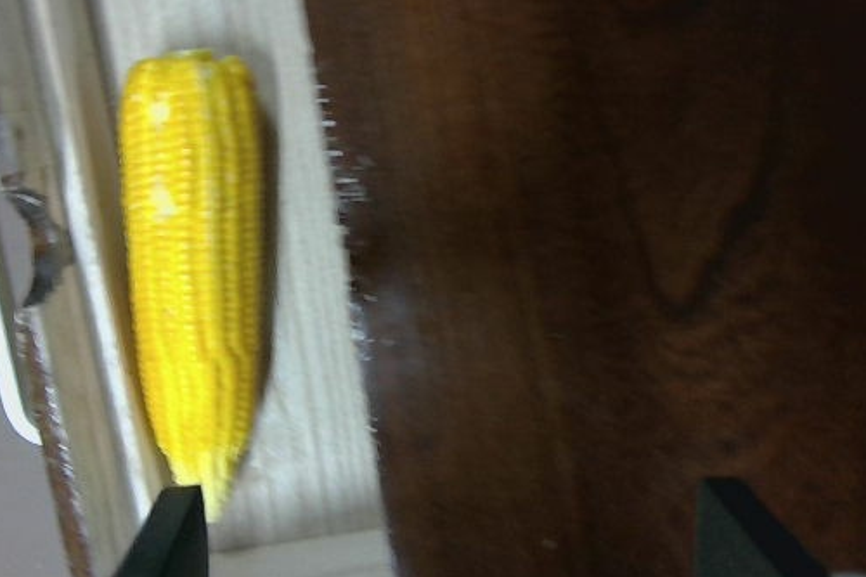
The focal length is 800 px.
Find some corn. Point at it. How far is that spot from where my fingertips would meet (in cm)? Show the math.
Where the fingertips would meet: at (444, 499), depth ≈ 16.0 cm
Corn: at (191, 142), depth ≈ 28.4 cm
Ahead = object depth − fingertip depth = 28.4 − 16.0 = 12.4 cm
Right of the fingertips ≈ -8.0 cm
Down from the fingertips ≈ -8.2 cm
Straight-line distance = √(ahead² + right² + down²) = √(12.4² + (-8.0)² + (-8.2)²) = 16.9 cm
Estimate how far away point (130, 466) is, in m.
0.299
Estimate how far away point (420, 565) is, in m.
0.247
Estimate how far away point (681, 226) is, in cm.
23.4
